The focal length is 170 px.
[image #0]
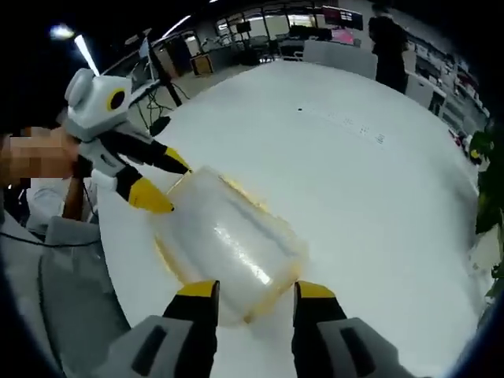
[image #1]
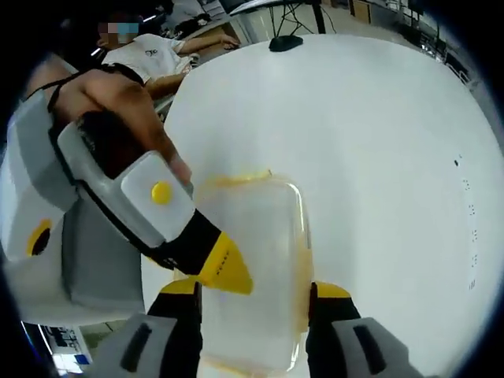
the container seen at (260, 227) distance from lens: 19.6 cm
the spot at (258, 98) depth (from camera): 25.5 cm
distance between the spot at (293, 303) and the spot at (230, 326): 9.1 cm
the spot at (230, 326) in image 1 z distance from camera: 17.1 cm
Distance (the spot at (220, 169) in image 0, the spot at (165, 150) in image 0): 12.6 cm
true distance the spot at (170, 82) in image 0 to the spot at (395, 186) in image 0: 103.0 cm
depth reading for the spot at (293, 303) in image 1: 15.8 cm
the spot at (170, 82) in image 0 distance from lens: 65.0 cm
